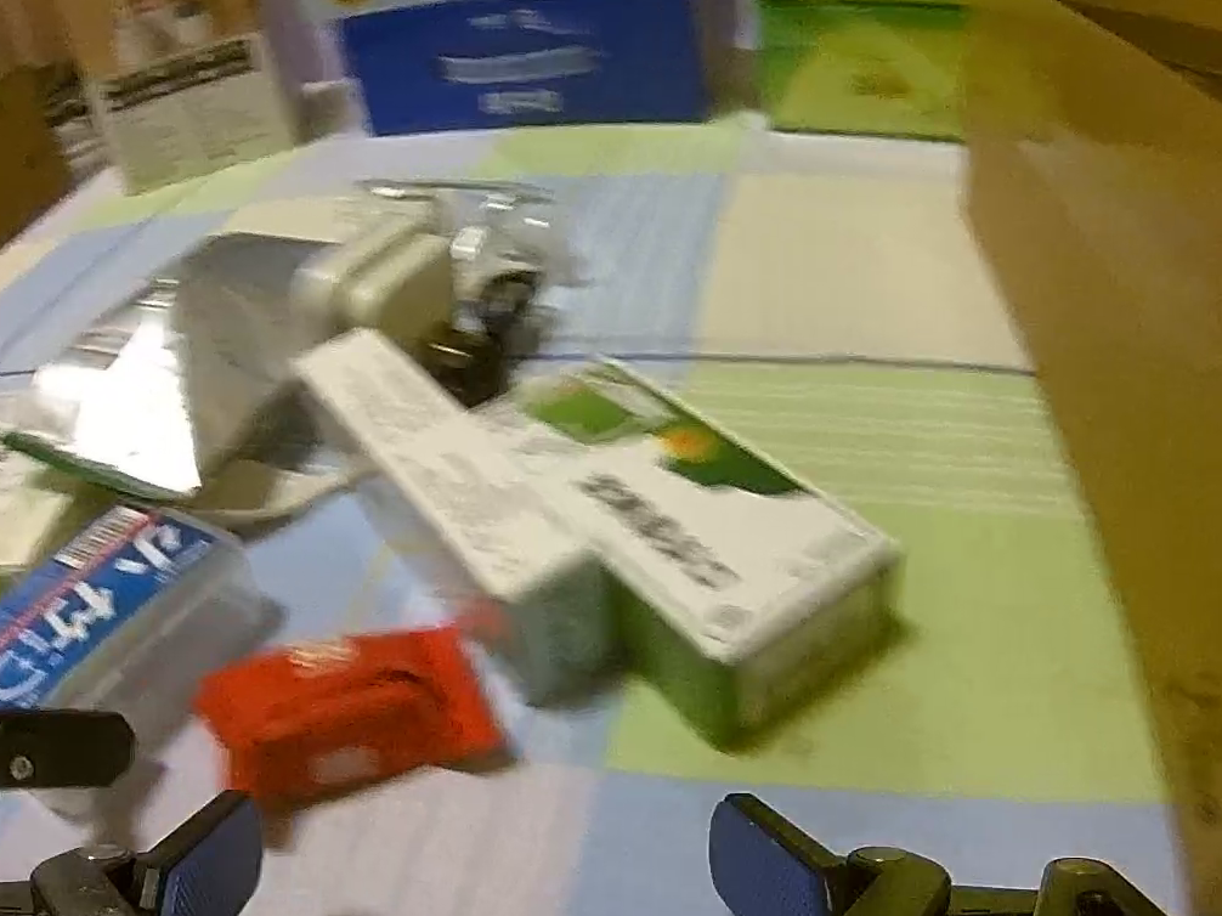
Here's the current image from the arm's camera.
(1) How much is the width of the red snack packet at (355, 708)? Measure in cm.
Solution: About 3.4 cm, judging by the image.
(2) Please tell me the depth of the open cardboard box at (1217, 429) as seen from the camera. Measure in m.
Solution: Estimated at 0.133 m.
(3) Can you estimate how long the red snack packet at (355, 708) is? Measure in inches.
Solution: Around 2.4 in long.
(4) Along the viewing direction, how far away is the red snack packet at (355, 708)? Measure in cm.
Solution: The camera is 19.3 cm from the red snack packet at (355, 708).
